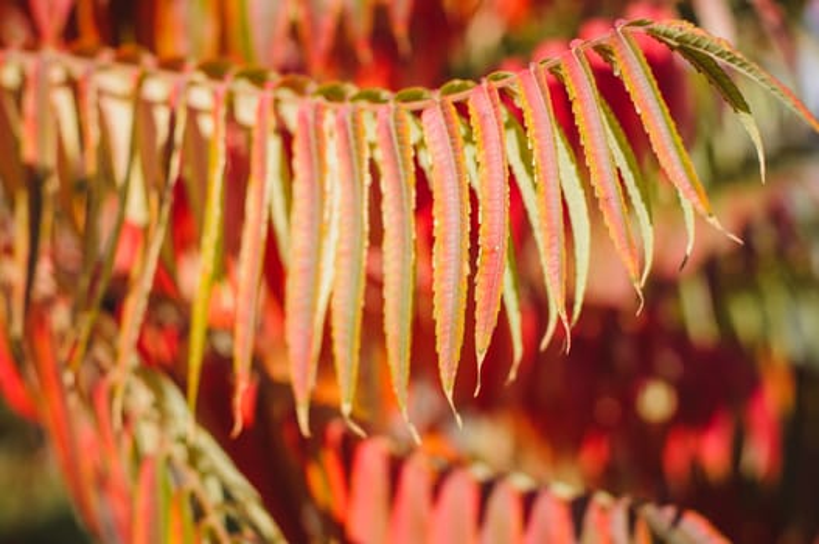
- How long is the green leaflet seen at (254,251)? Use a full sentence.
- Measured end to end, the green leaflet seen at (254,251) is approximately 9.5cm.
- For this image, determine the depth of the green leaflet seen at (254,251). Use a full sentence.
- The green leaflet seen at (254,251) has a depth from the camera of 47.2cm.
